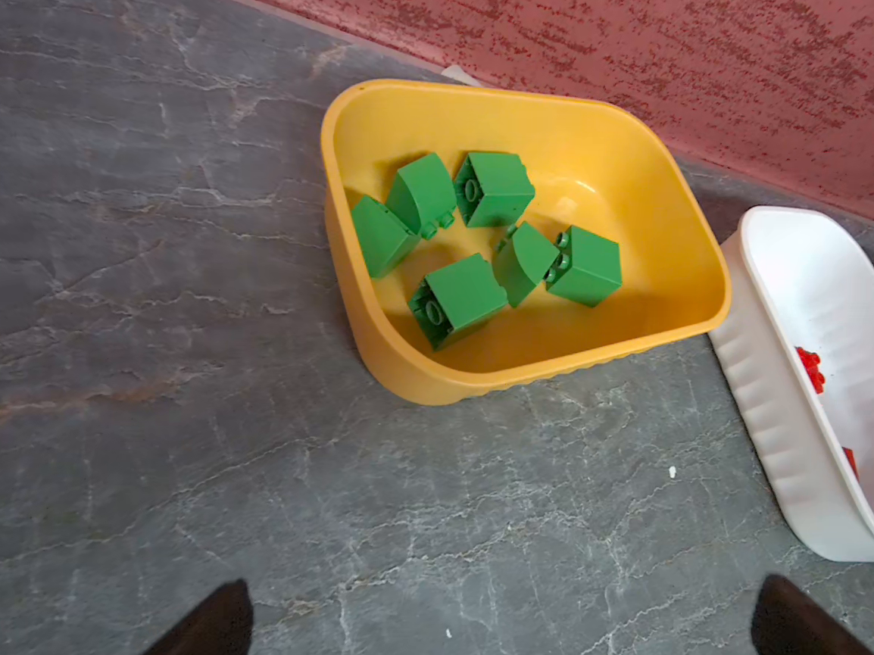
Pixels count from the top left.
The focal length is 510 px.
I need to move sideways to line up with the yellow-orange plastic tub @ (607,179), and the move is 0.085 m right.
Measured along the approach axis, the fingertips are short of the yellow-orange plastic tub by 0.332 m.
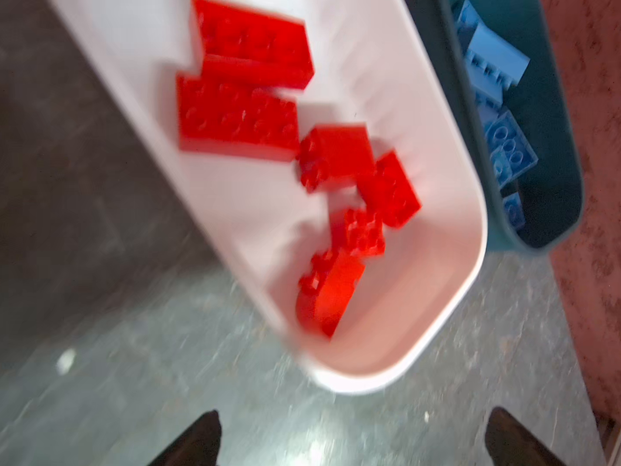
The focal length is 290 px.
I need to move sideways to line up with the red oblong lego @ (326,285), and the move is 0.013 m left.
Measured along the approach axis, the fingertips are short of the red oblong lego @ (326,285) by 0.080 m.
